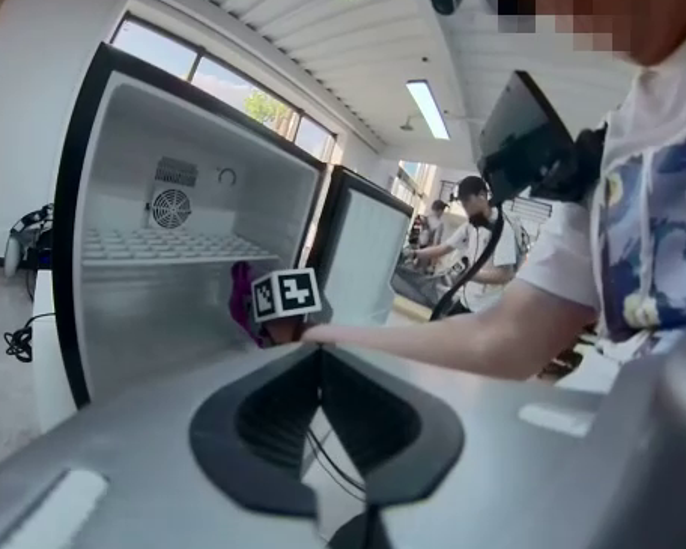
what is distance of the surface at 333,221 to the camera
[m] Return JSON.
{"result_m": 0.39}

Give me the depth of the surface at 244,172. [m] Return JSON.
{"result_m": 0.42}

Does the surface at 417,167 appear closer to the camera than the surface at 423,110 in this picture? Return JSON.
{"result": false}

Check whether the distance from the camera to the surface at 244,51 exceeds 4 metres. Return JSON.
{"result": false}

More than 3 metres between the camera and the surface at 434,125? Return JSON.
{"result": false}

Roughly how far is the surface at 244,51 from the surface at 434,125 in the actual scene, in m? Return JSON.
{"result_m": 2.22}

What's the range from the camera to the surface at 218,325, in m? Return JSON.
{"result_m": 0.47}

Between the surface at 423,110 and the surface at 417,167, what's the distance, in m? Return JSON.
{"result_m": 2.34}

